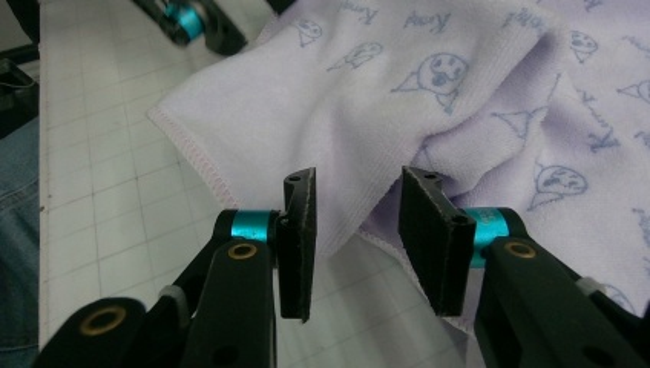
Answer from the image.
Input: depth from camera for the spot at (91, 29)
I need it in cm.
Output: 24.4
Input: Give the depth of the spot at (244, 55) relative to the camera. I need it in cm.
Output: 15.6
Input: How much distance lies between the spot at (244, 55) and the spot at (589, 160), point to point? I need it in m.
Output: 0.174
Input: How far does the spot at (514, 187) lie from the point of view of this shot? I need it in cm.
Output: 13.5
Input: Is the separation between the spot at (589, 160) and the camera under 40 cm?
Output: yep
